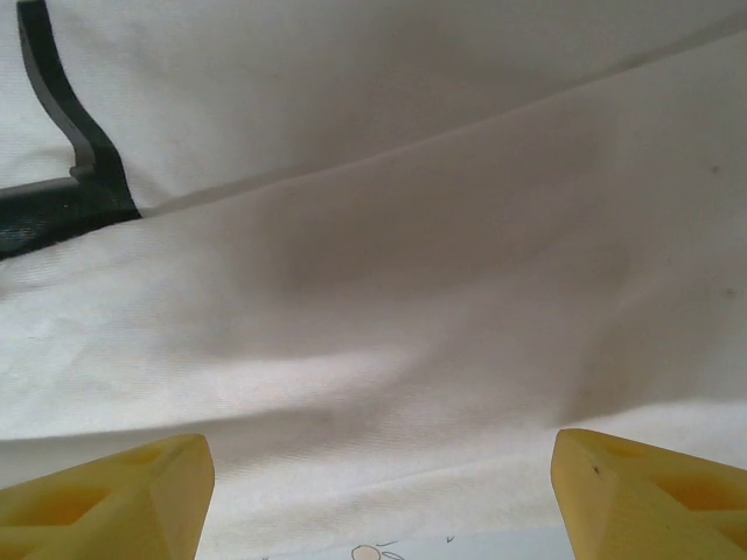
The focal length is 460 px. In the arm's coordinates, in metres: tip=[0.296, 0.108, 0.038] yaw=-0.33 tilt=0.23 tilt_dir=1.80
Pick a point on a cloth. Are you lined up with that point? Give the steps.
Cloth: at (379, 331)
Spot straight below the gripper: (393, 391)
Gap right in the image: about -0.004 m
Gap up in the image: about 0.017 m
Image right, in the arm's axes = (cos(yaw), sin(yaw)) = (cos(-0.33), sin(-0.33)) = (0.946, -0.324)
Image up, in the arm's axes = (-sin(yaw), cos(yaw)) = (0.324, 0.946)
Move = gap right * image right + gap up * image up = -0.004 * (0.946, -0.324) + 0.017 * (0.324, 0.946) = (0.002, 0.017) m
New position = tip + move = (0.296, 0.108) + (0.002, 0.017) = (0.298, 0.125) m
Length of the move = sqrt(0.002^2 + 0.017^2) = 0.017 m
Lined up (within 0.02 m)? 0.017 < 0.02, so yes
